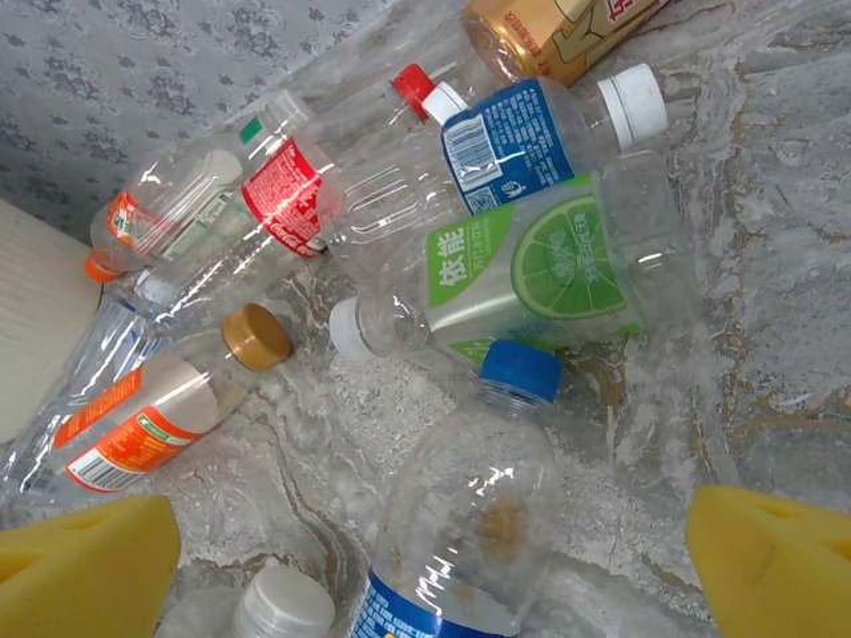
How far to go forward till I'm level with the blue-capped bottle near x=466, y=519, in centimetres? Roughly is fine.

6 cm

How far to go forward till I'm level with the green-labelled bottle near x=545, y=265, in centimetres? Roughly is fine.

11 cm

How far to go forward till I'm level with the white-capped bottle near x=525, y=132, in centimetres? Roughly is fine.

15 cm

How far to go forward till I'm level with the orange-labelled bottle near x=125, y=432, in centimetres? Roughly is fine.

18 cm

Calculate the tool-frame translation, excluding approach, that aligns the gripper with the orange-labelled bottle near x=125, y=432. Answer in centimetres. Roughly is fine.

left 18 cm and down 12 cm

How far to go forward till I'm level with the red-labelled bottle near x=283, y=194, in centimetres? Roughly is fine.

23 cm

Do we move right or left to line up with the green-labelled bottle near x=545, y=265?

right

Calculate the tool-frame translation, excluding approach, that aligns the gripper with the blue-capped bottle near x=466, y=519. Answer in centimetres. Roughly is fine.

right 1 cm and down 6 cm

